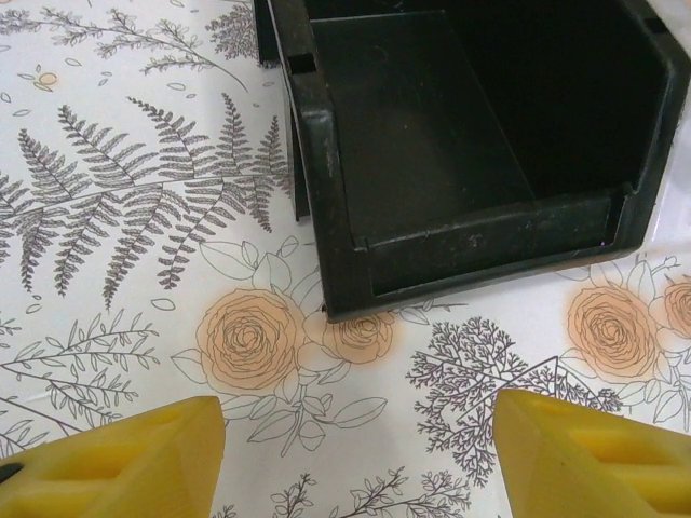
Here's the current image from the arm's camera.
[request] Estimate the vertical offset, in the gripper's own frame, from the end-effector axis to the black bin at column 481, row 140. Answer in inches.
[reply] up by 1.4
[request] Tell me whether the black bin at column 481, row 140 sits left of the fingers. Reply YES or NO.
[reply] NO
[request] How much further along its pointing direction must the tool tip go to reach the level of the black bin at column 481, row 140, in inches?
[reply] 5.5
